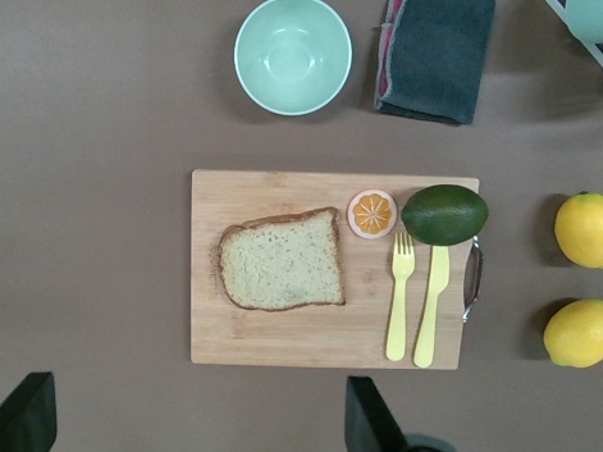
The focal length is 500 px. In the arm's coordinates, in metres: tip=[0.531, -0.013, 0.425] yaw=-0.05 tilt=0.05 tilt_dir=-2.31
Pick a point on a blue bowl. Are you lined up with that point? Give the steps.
Blue bowl: pixel (292, 46)
Spot straight below the gripper: (235, 205)
Gap right in the image ≈ 0.064 m
Gap up in the image ≈ 0.175 m
Image right, in the arm's axes = (cos(yaw), sin(yaw)) = (cos(-0.05), sin(-0.05)) = (0.999, -0.050)
Image up, in the arm's axes = (-sin(yaw), cos(yaw)) = (0.050, 0.999)
Move = gap right × image right + gap up × image up = 0.064 × (0.999, -0.050) + 0.175 × (0.050, 0.999) = (0.073, 0.172) m
Goal = tip + move = (0.531, -0.013) + (0.073, 0.172) = (0.604, 0.159) m
Distance to move = √(0.073² + 0.172²) = 0.187 m
Lined up (within 0.02 m)? 0.187 ≥ 0.02, so no
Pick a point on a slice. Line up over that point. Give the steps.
Slice: pixel (278, 264)
Spot straight below the gripper: (235, 205)
Gap right in the image ≈ 0.049 m
Gap up in the image ≈ -0.066 m
Image right, in the arm's axes = (cos(yaw), sin(yaw)) = (cos(-0.05), sin(-0.05)) = (0.999, -0.050)
Image up, in the arm's axes = (-sin(yaw), cos(yaw)) = (0.050, 0.999)
Move = gap right × image right + gap up × image up = 0.049 × (0.999, -0.050) + (-0.066) × (0.050, 0.999) = (0.046, -0.068) m
Goal = tip + move = (0.531, -0.013) + (0.046, -0.068) = (0.577, -0.081) m
Distance to move = √(0.046² + (-0.068)²) = 0.082 m
Lined up to begin with (within 0.02 m)? 0.082 ≥ 0.02, so no
